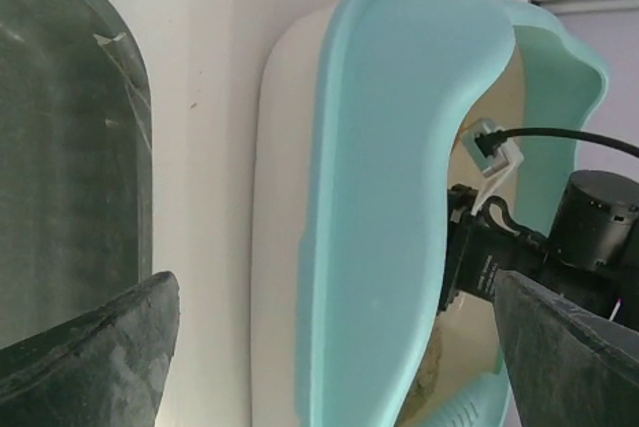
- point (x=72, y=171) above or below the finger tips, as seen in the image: Above.
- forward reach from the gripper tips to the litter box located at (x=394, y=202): 12.6 cm.
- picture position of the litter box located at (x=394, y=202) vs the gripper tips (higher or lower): Higher.
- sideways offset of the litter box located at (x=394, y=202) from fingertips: 3.3 cm to the right.
